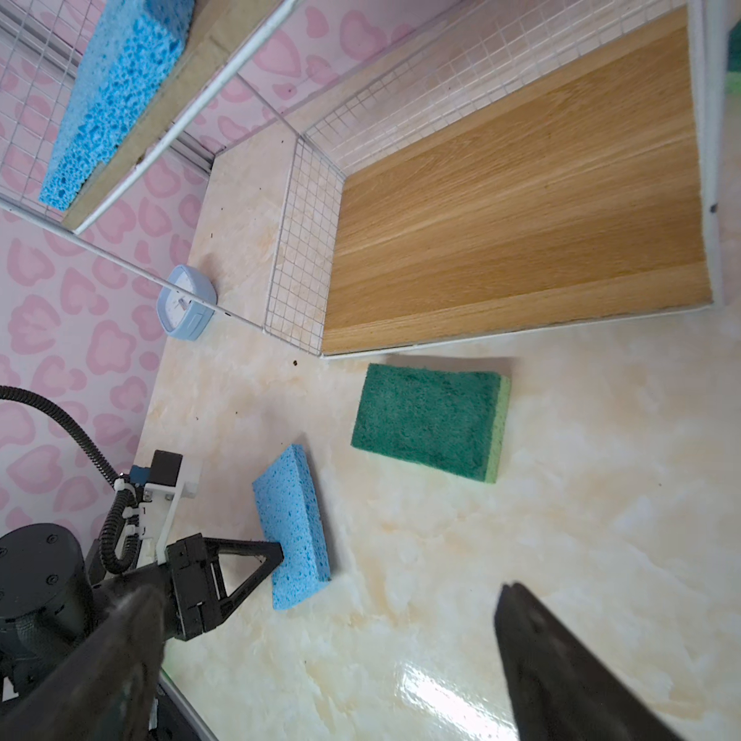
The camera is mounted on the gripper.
[request] I'm curious how wide the green sponge at [431, 418] is.
[reply] 6.5 centimetres.
[request] How far from the camera would you say the clock is?
[reply] 59.4 centimetres.
[request] How long would a straight line from the green sponge at [431, 418] to the blue sponge at [287, 502] be?
[reply] 16.5 centimetres.
[request] Give an estimate of the overall length of the green sponge at [431, 418].
[reply] 11.6 centimetres.
[request] What's the depth to the blue sponge at [287, 502]?
[reply] 39.2 centimetres.
